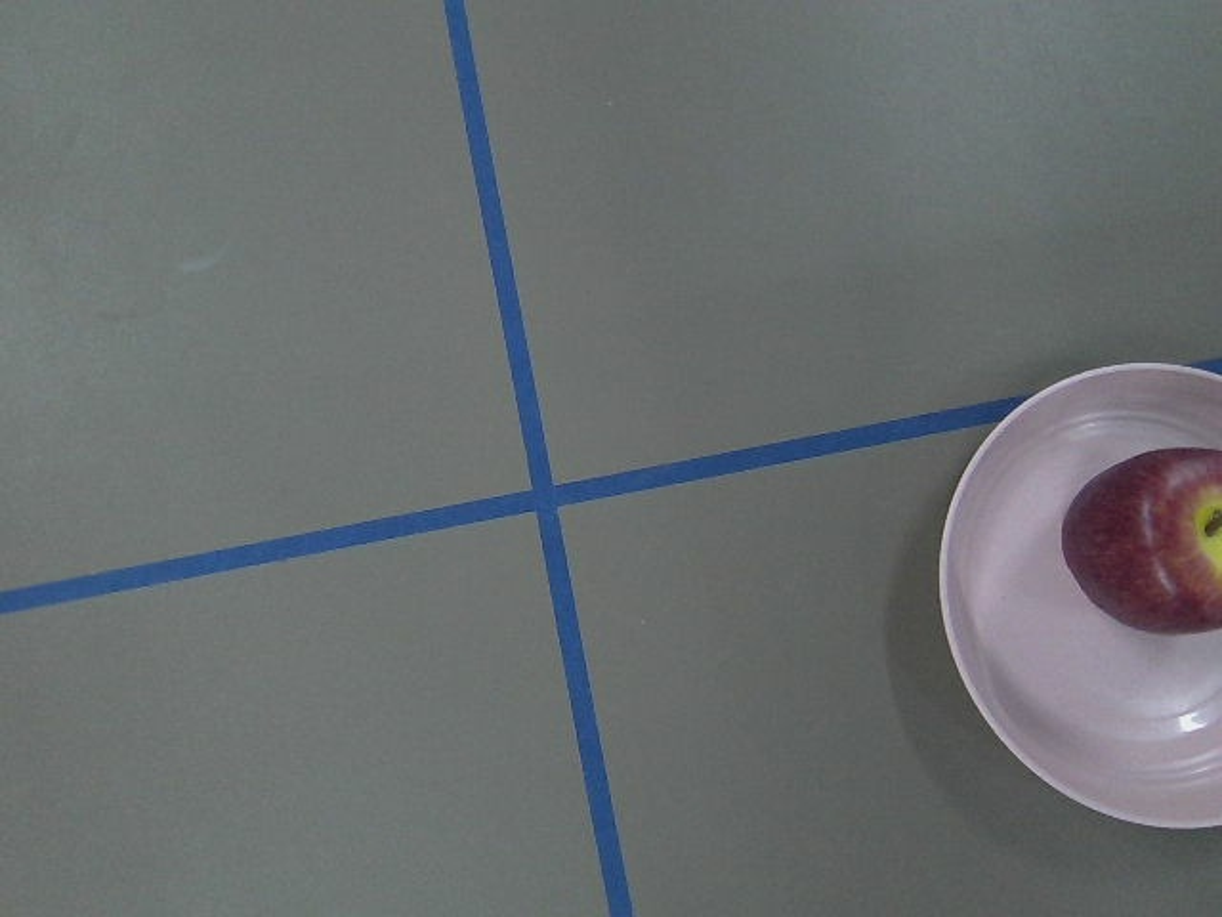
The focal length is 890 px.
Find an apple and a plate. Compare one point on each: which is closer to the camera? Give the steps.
Apple: pixel (1152, 539), depth ≈ 34.3 cm
Plate: pixel (1033, 650), depth ≈ 40.1 cm
Depths: 34.3 < 40.1
Answer: apple
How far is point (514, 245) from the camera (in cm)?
42.8
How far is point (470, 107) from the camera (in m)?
0.437
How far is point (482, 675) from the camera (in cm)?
40.3
